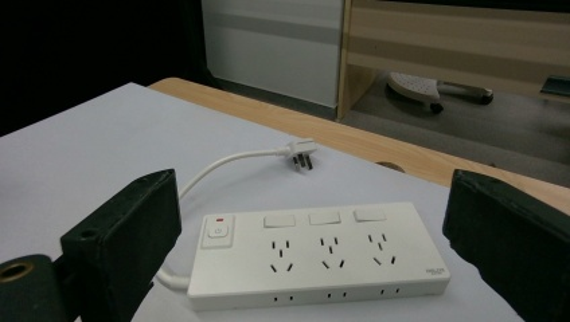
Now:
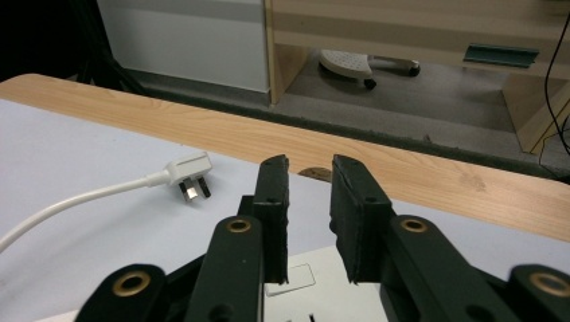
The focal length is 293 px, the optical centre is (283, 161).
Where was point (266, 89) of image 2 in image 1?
[334, 104]
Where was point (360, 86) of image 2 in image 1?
[426, 110]
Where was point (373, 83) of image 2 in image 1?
[439, 108]
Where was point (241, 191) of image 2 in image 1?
[334, 169]
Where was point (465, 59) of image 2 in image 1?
[543, 91]
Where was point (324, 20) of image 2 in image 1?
[397, 46]
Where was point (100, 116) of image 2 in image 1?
[226, 111]
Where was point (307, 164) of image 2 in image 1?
[379, 158]
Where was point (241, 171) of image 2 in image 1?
[332, 156]
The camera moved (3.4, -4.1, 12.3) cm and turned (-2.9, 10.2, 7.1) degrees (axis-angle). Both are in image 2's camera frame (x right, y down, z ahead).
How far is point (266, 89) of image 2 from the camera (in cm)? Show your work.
Same point in image 1: (334, 104)
Lens distortion: small
Corrected for the turn = (334, 104) rotated by (2.9, -10.2, -7.1) degrees = (273, 87)
Disparity in x = 273 - 266 = 7 px, too small to triangulate
Estimated depth ≈ 150.5 cm
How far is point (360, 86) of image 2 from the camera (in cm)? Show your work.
Same point in image 1: (426, 110)
Lens distortion: small
Corrected for the turn = (426, 110) rotated by (2.9, -10.2, -7.1) degrees = (360, 85)
Disparity in y = 85 - 86 = -1 px, too small to triangulate
Estimated depth ≈ 172.0 cm
